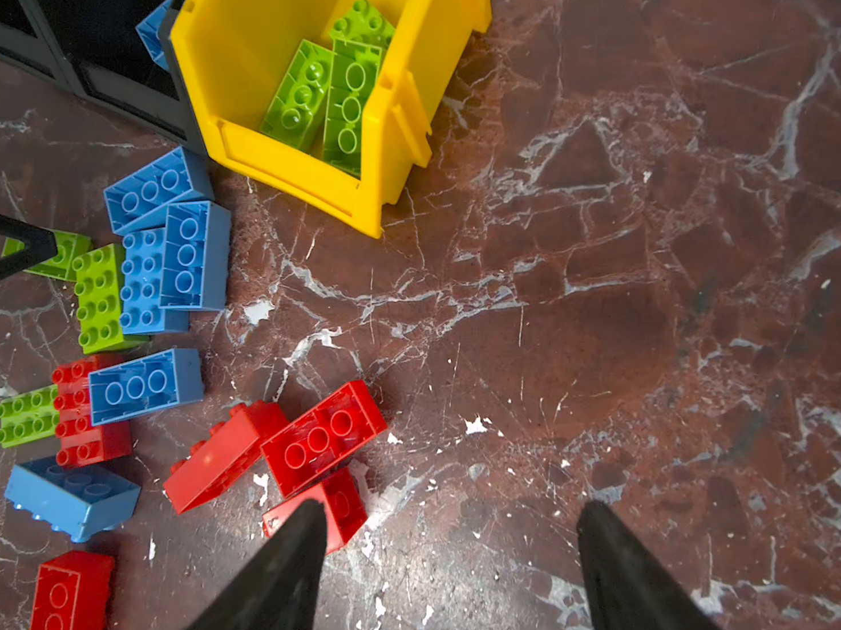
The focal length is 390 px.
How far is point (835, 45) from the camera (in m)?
0.21
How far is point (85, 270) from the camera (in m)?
0.26
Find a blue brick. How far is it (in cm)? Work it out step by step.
Pixel: (83, 500)
Endpoints: (13, 467), (122, 522)
Apparent size = √((122 − 13)² + (522 − 467)²) = 122 px
True size ≈ 7.2 cm
Distance from the camera = focal length × true size / apparent size = 390 × 7.2 / 122 = 23.0 cm
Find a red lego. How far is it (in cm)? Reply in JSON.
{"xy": [219, 459], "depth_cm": 21.5}
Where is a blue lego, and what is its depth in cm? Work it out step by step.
Pixel: (170, 179)
Endpoints: (109, 218), (205, 167)
Apparent size = √((205 − 109)² + (218 − 167)²) = 109 px
True size ≈ 7.2 cm
Distance from the camera = focal length × true size / apparent size = 390 × 7.2 / 109 = 25.8 cm
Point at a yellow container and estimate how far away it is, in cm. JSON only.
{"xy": [262, 1], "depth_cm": 22.1}
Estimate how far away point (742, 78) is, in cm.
21.9
